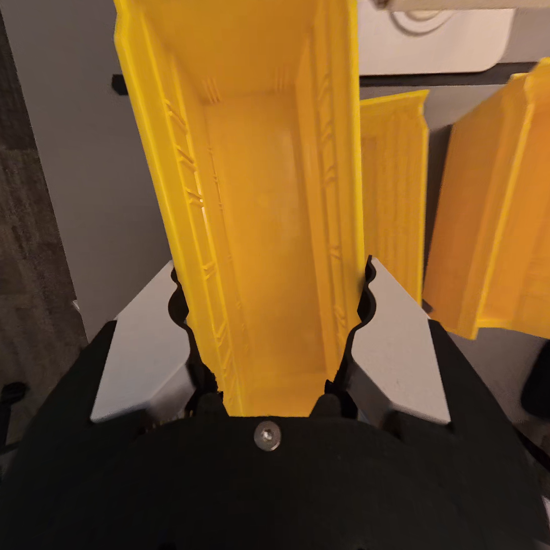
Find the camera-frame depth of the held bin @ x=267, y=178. 7.7 inches or so.
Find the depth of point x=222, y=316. 6.8 inches or so.
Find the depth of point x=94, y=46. 12.4 inches or so.
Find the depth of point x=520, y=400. 17.6 inches or so.
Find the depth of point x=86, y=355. 2.9 inches or so.
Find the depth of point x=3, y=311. 49.9 inches or so.
